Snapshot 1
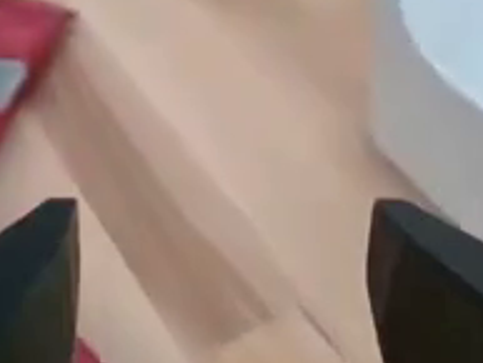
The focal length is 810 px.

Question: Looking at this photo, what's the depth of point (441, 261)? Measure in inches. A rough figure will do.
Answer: 3 inches.

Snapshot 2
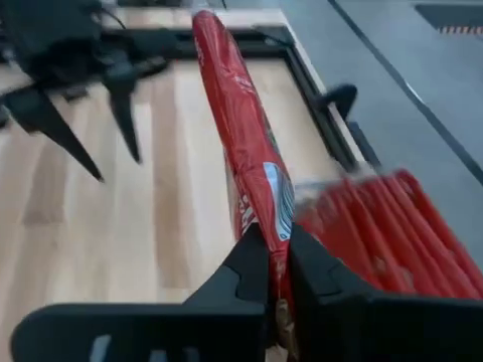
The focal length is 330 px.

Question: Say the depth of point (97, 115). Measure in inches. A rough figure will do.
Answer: 17 inches.

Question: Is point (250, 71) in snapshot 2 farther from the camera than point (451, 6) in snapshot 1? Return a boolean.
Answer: True

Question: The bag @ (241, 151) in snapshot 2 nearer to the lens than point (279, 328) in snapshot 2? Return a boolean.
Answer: False

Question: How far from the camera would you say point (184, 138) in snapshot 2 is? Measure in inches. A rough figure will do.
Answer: 16 inches.

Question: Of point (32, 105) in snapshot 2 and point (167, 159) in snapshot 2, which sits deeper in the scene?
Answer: Point (167, 159) in snapshot 2.

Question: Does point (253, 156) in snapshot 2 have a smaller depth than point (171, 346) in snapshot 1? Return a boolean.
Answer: True

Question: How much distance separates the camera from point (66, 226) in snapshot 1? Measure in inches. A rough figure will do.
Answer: 4 inches.

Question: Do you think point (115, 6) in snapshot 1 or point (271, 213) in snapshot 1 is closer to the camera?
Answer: Point (271, 213) in snapshot 1.

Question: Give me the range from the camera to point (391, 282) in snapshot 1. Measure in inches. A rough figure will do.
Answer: 4 inches.

